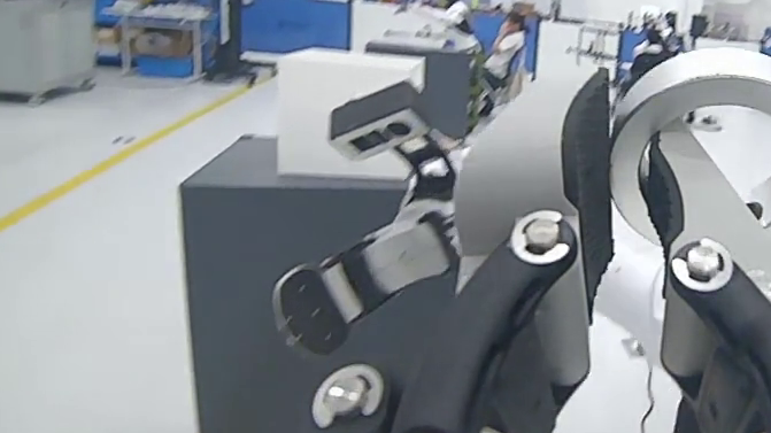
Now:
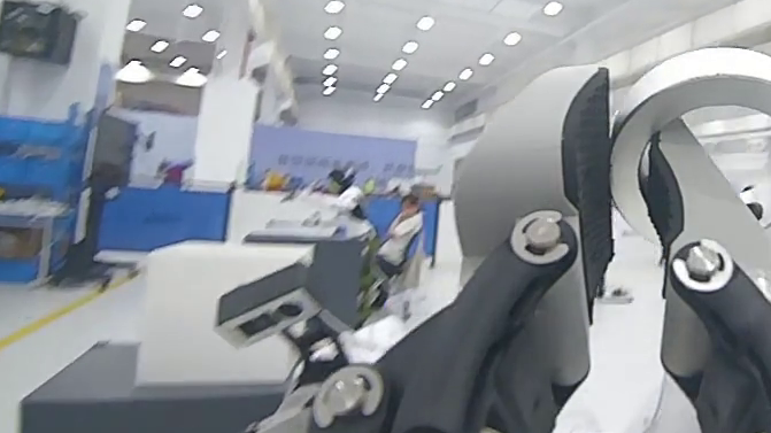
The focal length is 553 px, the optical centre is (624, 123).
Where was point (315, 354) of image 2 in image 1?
[426, 168]
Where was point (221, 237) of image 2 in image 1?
[345, 44]
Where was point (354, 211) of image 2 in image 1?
[461, 26]
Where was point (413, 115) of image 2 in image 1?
out of view
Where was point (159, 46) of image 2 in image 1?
out of view
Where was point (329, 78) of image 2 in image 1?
out of view
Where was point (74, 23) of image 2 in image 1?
out of view
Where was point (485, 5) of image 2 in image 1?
out of view
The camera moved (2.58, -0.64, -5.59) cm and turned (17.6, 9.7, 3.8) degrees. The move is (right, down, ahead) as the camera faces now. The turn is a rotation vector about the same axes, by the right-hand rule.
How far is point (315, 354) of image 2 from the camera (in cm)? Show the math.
Same point in image 1: (426, 168)
Lens distortion: too large to triangulate
Depth ≈ 44.7 cm
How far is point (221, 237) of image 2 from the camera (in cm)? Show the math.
Same point in image 1: (345, 44)
Lens distortion: too large to triangulate
Depth ≈ 555.6 cm
